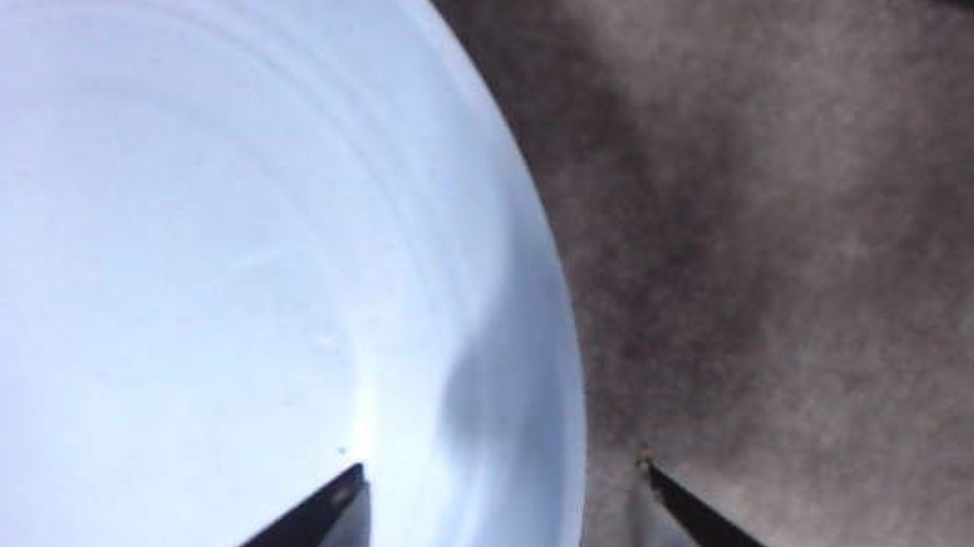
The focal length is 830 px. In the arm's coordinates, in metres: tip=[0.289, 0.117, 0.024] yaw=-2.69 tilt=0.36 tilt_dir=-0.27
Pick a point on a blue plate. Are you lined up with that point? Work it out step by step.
Blue plate: pixel (175, 255)
Where the gripper would land: (509, 474)
Error right in the picture ≈ -0.066 m
Error up in the picture ≈ 0.035 m
Picture right, in the arm's axes = (cos(yaw), sin(yaw)) = (cos(-2.69), sin(-2.69)) = (-0.900, -0.436)
Picture up, in the arm's axes = (-sin(yaw), cos(yaw)) = (0.436, -0.900)
Move = error right × picture right + error up × picture up = -0.066 × (-0.900, -0.436) + 0.035 × (0.436, -0.900) = (0.075, -0.003) m
Goal = tip + move = (0.289, 0.117) + (0.075, -0.003) = (0.364, 0.114) m
Distance to move = √(0.075² + (-0.003)²) = 0.075 m
Lined up (within 0.02 m)? 0.075 ≥ 0.02, so no
